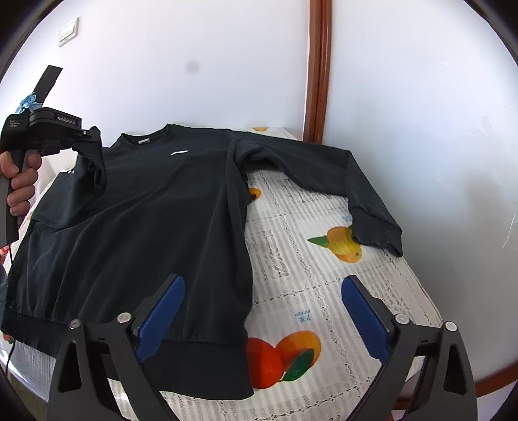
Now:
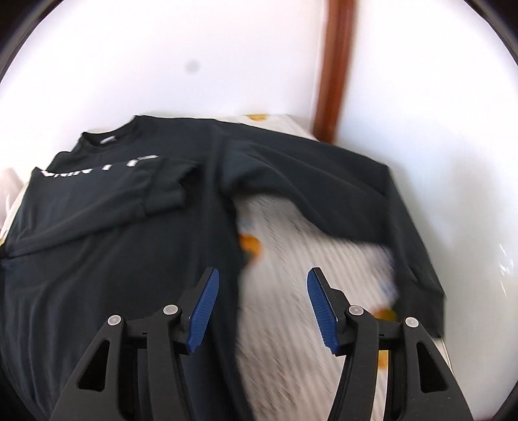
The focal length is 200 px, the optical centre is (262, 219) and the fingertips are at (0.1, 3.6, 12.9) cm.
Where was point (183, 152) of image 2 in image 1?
[206, 149]
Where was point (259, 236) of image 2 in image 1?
[260, 189]
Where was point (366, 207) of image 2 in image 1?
[332, 175]
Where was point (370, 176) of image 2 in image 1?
[337, 159]
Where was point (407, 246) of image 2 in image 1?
[361, 194]
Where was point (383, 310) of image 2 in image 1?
[342, 227]
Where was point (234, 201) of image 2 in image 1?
[244, 172]
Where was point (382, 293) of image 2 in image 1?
[342, 219]
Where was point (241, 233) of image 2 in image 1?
[249, 187]
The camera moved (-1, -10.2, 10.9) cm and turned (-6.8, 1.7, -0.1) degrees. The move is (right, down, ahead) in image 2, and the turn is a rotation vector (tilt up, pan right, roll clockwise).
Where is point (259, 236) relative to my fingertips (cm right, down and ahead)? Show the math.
Match in image 1: (260, 189)
Lens distortion: small
Corrected for the turn = (260, 189) rotated by (6.8, -1.7, 0.1) degrees = (254, 164)
Parallax in y = 164 - 236 = -72 px
Pixels from centre = 164 - 219 = -55 px
Depth = (focal length · move down - pixels from centre · move ahead) / parallax = (200 · (-10.2) - (-55) · 10.9) / (-72) = (-2040 - (-599.5)) / (-72) = -1440.5 / (-72) = 20.0 cm
Right of the camera = (x - centre x) · depth / focal length = (259 - 262) · 20.0 / 200 = -0.3 cm
Down from the camera = (y - centre y) · depth / focal length = (236 - 219) · 20.0 / 200 = 1.7 cm
From the fingertips = (right, down, depth) - fingertips = (-0.3, 1.7, 20.0) - (0.1, 3.6, 12.9) = (-0.4, -1.9, 7.1) cm
Between the fingers? no
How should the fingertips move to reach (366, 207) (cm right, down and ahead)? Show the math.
Match in image 1: (332, 175)
Lens distortion: large, but it mostly cancels out here
Corrected for the turn = (332, 175) rotated by (6.8, -1.7, 0.1) degrees = (328, 150)
Parallax in y = 150 - 207 = -57 px
Pixels from centre = 150 - 219 = -69 px
Depth = (focal length · move down - pixels from centre · move ahead) / parallax = (200 · (-10.2) - (-69) · 10.9) / (-57) = (-2040 - (-752.1)) / (-57) = -1287.9 / (-57) = 22.6 cm
Right of the camera ≈ 12.9 cm
Down from the camera ≈ -1.5 cm
From the fingertips = (right, down, depth) - fingertips = (12.9, -1.5, 22.6) - (0.1, 3.6, 12.9) = (12.8, -5.1, 9.7) cm
Between the fingers? no
